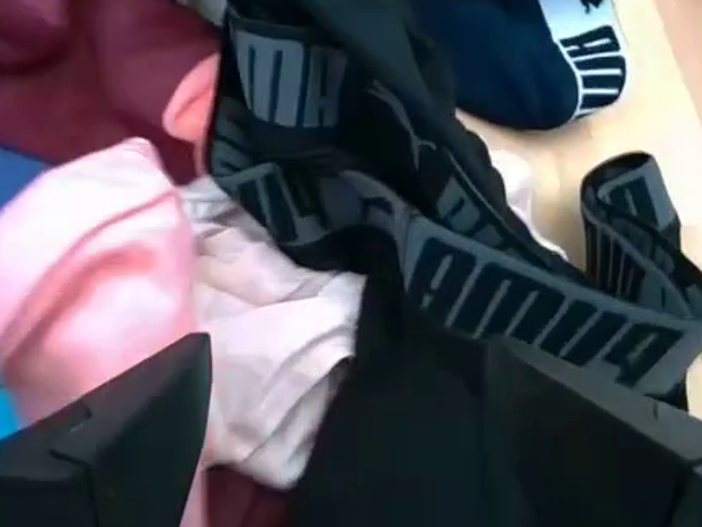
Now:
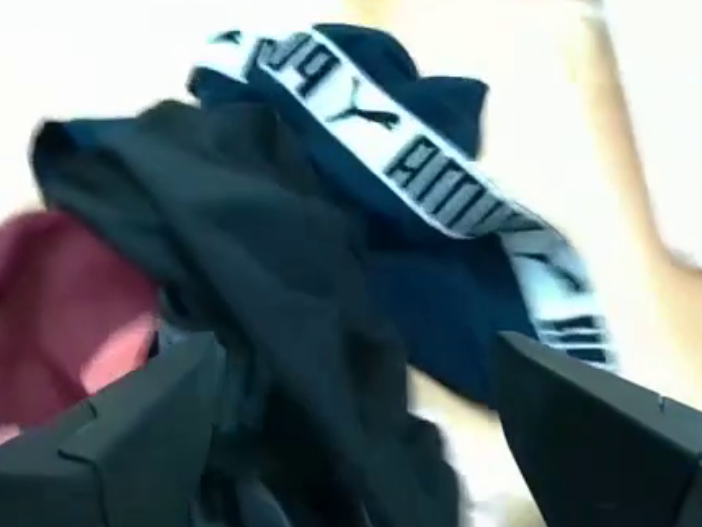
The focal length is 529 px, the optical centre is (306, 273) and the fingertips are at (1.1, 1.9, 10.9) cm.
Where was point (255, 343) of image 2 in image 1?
[337, 36]
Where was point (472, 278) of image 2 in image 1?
[498, 5]
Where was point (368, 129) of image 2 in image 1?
out of view
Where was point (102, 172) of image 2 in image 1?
out of view
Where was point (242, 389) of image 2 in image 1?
[319, 91]
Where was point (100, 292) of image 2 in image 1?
[160, 39]
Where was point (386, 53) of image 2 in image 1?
out of view
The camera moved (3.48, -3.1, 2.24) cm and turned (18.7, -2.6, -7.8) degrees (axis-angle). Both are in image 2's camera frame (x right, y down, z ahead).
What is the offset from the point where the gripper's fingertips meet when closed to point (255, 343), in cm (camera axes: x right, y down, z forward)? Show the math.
In image 1: (337, 36)
Lens distortion: small
Without the rotation = (337, 36) rotated by (-18.7, 2.6, 7.8) degrees = (376, 229)
Disparity in x = 376 - 255 = 121 px
Pixels from centre = 376 - 306 = 70 px
Depth = (focal length * move right - pixels from centre * move ahead) / disparity = (529 * 3.48 - 70 * 2.24) / 121 = (1840.92 - 156.8) / 121 = 1684.12 / 121 = 13.9 cm
Right of the camera = (x - centre x) * depth / focal length = (255 - 306) * 13.9 / 529 = -1.3 cm
Down from the camera = (y - centre y) * depth / focal length = (343 - 273) * 13.9 / 529 = 1.8 cm
From the fingertips = (right, down, depth) - fingertips = (-1.3, 1.8, 13.9) - (1.1, 1.9, 10.9) = (-2.4, -0.1, 3.0) cm
Would the fingertips close on that exact spot? no
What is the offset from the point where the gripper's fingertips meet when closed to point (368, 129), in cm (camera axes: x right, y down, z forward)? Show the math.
In image 1: out of view, so can't triangulate
Depth by eye ~ 23.4 cm
Right of the camera = (x - centre x) * depth / focal length = (368 - 306) * 23.4 / 529 = 2.7 cm
Down from the camera = (y - centre y) * depth / focal length = (129 - 273) * 23.4 / 529 = -6.4 cm
From the fingertips = (right, down, depth) - fingertips = (2.7, -6.4, 23.4) - (1.1, 1.9, 10.9) = (1.6, -8.3, 12.5) cm
Would the fingertips close on that exact spot? no
